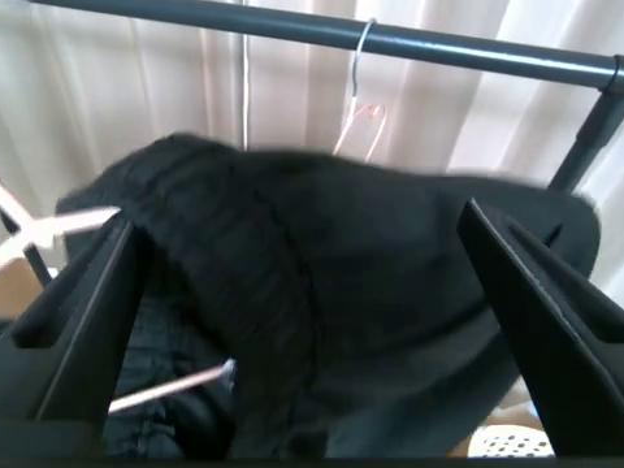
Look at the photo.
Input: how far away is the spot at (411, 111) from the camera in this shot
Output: 84.5 cm
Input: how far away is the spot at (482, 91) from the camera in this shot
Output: 78.8 cm
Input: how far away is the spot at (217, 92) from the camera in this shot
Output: 86.6 cm
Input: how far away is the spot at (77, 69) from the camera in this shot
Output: 89.4 cm
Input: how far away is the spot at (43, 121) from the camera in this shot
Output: 103.3 cm
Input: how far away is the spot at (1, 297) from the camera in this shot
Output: 146.9 cm
